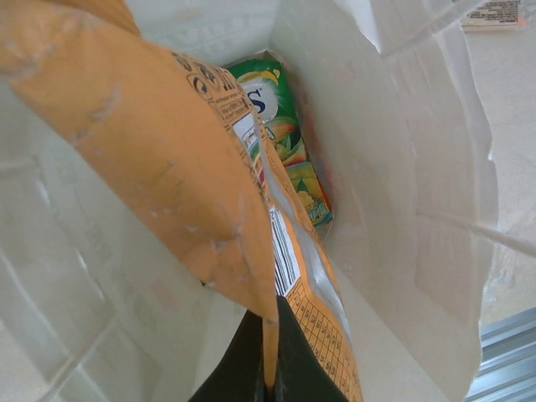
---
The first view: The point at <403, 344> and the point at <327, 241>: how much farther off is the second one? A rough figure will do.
158 millimeters
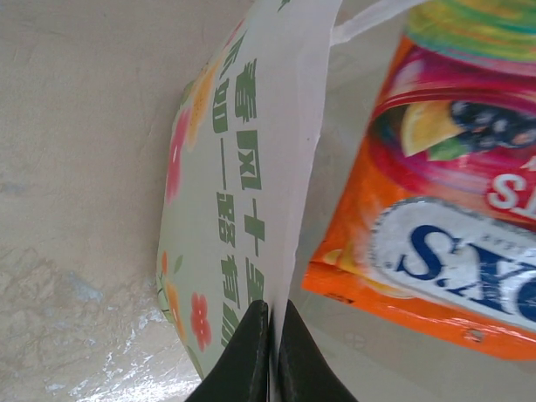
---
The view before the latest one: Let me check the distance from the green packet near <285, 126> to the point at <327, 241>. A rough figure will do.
118 millimeters
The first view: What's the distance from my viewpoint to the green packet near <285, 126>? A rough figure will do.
276 millimeters
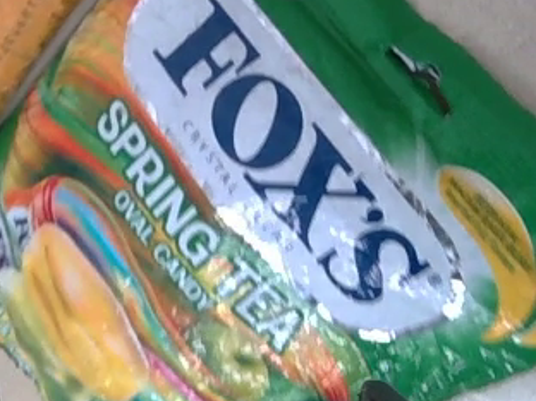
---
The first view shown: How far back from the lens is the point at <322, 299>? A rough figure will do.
125 millimeters
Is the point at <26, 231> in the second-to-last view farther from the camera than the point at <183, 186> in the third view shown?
yes
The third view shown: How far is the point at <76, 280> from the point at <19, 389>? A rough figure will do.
91 millimeters
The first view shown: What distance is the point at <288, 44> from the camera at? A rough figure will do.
249 millimeters
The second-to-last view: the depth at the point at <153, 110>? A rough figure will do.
312 millimeters
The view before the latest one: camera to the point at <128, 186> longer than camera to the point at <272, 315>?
yes
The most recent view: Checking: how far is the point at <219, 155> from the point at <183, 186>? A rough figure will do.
12 millimeters
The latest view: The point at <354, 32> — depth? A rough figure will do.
149 millimeters
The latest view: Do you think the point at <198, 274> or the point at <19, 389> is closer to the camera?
the point at <198, 274>
